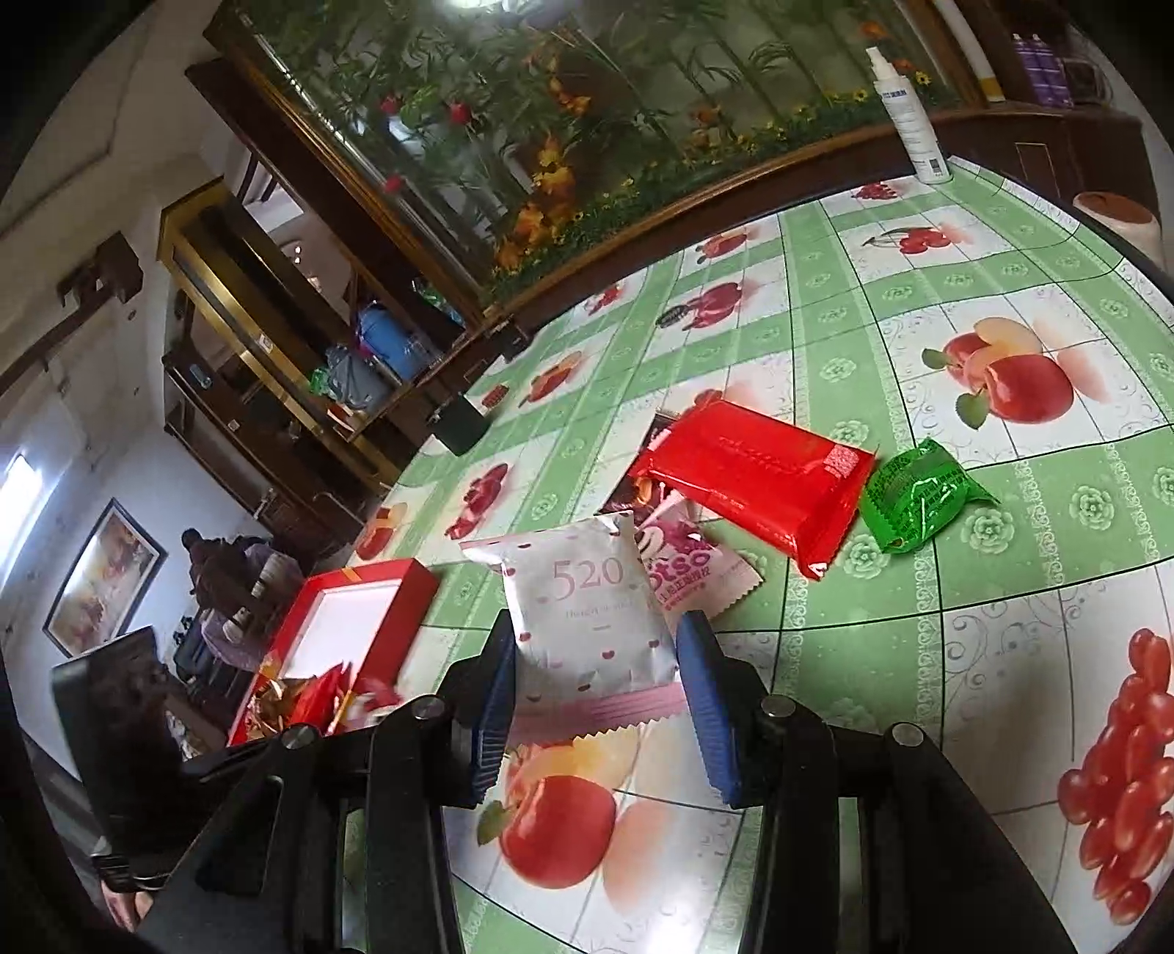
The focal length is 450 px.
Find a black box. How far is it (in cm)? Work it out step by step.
Location: (462, 425)
Edge pixels: (441, 443), (475, 408)
Span in pixels = sqrt((475 - 441)**2 + (443 - 408)**2) = 49 px
Physical span ~ 5.8 cm
Distance from the camera = focal length * physical span / span in pixels = 450 * 5.8 / 49 = 53.3 cm
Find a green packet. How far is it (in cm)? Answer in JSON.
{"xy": [917, 495], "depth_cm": 13.1}
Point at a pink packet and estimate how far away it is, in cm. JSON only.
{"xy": [697, 579], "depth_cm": 18.4}
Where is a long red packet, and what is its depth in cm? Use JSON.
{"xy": [755, 477], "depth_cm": 18.4}
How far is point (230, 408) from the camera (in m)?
2.815
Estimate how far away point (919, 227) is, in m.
0.263
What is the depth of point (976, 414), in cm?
14.5
